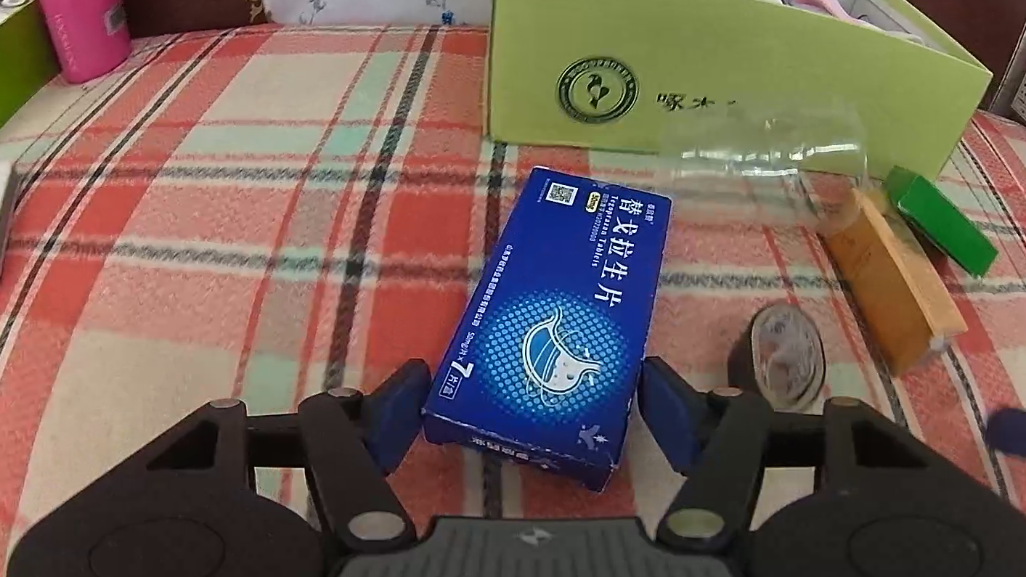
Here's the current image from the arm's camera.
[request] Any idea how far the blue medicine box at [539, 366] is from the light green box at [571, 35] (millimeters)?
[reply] roughly 136mm
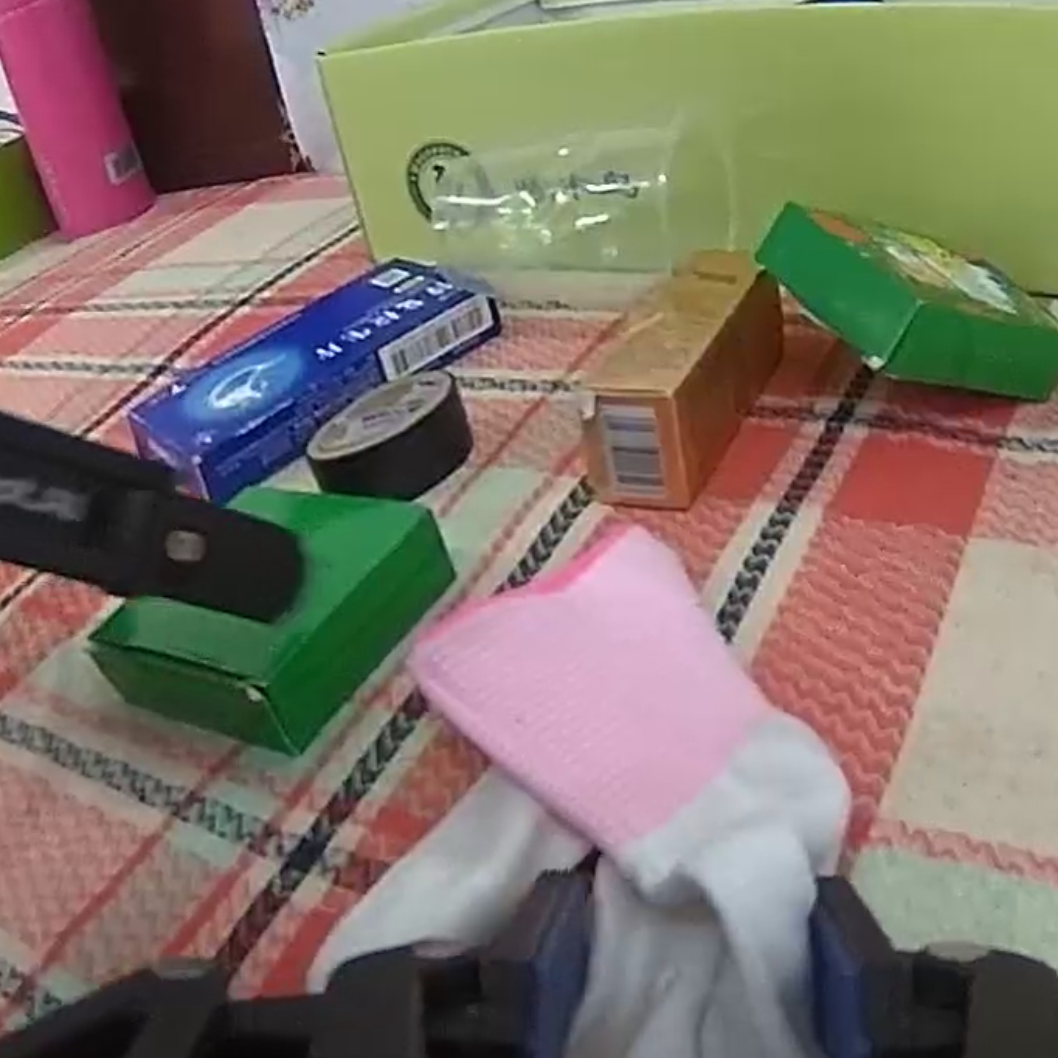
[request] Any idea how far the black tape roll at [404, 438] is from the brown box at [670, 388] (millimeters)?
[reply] roughly 74mm
